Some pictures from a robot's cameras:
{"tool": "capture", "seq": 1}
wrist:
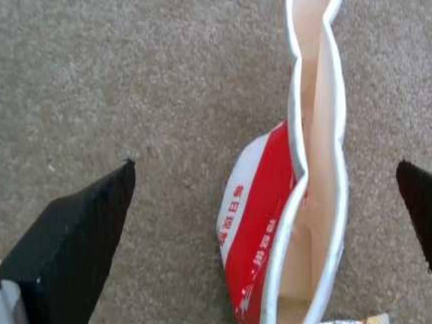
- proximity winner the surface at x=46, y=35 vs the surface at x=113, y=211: surface at x=113, y=211
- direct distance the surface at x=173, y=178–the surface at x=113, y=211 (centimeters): 11.4
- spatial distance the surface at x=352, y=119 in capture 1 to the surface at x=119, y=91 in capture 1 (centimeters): 18.2
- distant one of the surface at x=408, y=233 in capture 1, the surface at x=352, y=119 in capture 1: surface at x=352, y=119 in capture 1
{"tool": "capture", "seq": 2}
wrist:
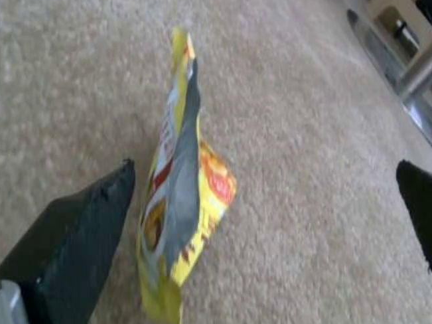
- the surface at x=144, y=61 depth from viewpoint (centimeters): 23.0
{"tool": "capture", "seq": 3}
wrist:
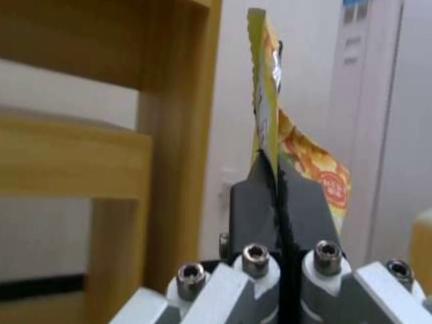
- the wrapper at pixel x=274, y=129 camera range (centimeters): 13.0
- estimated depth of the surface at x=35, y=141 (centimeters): 49.9
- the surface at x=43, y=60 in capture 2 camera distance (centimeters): 17.7
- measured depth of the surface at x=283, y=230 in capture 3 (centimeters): 10.8
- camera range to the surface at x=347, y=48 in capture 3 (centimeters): 122.1
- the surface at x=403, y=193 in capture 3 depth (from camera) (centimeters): 116.3
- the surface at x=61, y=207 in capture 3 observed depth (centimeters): 110.5
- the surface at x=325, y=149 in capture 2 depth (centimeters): 35.0
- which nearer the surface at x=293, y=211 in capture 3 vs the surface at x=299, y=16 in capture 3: surface at x=293, y=211 in capture 3
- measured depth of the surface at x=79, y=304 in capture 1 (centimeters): 8.9
